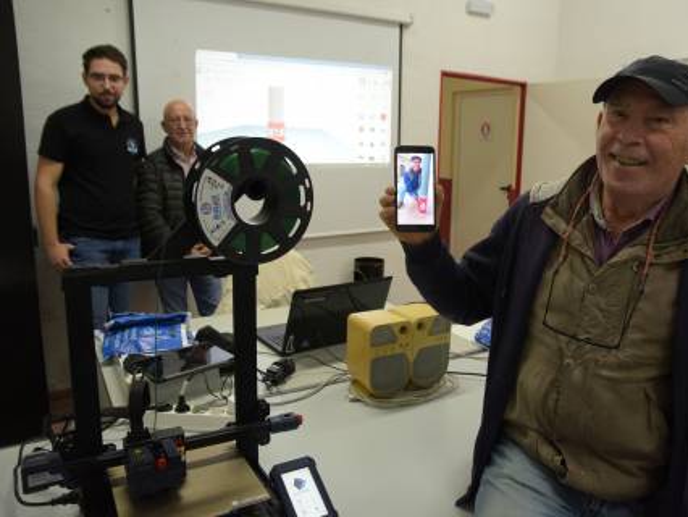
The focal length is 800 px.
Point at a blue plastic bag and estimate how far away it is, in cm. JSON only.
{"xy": [144, 333], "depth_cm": 213.0}
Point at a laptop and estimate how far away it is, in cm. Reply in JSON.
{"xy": [323, 315], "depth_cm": 216.5}
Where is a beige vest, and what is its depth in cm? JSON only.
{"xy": [601, 359], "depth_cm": 155.6}
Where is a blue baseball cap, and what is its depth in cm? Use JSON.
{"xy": [662, 83], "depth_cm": 150.1}
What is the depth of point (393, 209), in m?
1.66
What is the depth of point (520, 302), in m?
1.66
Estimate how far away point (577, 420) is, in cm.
156.7
